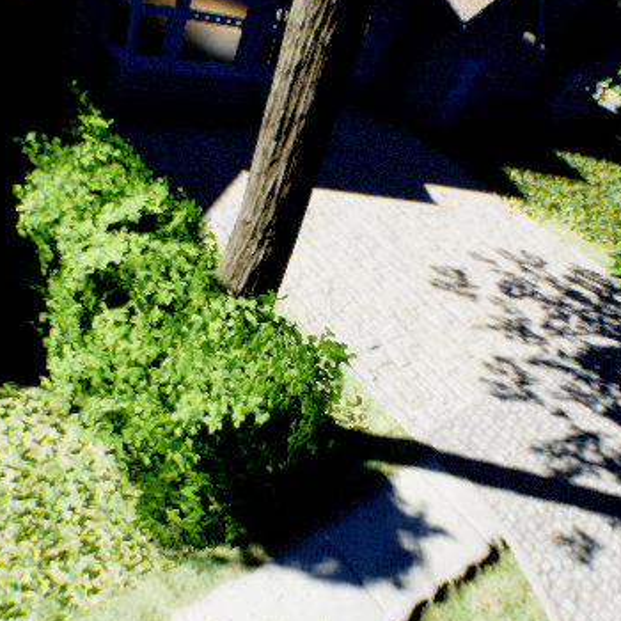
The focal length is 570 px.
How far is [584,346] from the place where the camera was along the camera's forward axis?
11.2 metres

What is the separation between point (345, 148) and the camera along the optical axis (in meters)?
15.0

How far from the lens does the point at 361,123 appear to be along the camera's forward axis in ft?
56.2

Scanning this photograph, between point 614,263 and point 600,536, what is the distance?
30.8 feet

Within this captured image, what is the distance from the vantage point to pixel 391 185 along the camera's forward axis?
14.2 m

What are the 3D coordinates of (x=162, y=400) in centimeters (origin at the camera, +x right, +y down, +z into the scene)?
(-110, 67, 414)

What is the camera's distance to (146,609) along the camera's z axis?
14.7 feet

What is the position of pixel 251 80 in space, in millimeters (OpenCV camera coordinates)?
(-1391, -5236, 13371)

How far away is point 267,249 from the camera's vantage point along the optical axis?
16.1ft

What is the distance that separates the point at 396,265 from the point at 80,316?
6.95m

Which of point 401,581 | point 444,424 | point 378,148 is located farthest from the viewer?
point 378,148

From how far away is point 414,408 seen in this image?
25.9ft

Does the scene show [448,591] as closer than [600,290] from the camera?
Yes

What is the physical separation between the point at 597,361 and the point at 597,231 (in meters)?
7.38

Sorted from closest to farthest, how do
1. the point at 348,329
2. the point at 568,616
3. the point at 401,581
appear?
1. the point at 401,581
2. the point at 568,616
3. the point at 348,329

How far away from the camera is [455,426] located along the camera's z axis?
26.0ft

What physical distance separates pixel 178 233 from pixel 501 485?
5088 millimetres

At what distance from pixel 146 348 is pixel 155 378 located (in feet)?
0.73

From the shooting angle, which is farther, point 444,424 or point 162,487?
point 444,424

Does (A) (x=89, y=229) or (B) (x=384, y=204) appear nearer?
(A) (x=89, y=229)

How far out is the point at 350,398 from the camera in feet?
24.9

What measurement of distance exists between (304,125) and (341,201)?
8185 mm

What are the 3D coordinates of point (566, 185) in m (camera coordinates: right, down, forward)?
(8.53, -4.11, 19.64)
